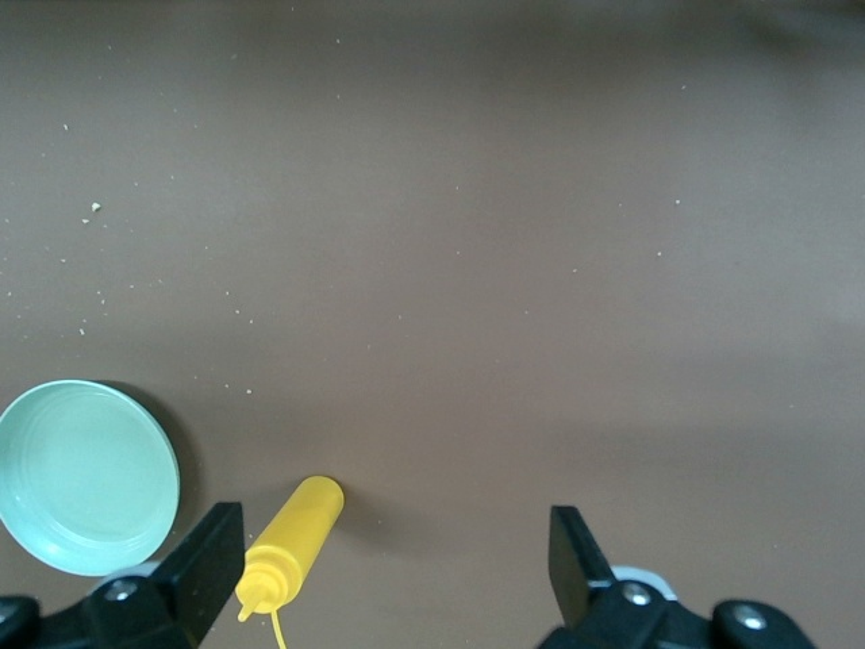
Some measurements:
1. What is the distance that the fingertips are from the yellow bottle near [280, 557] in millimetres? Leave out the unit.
259
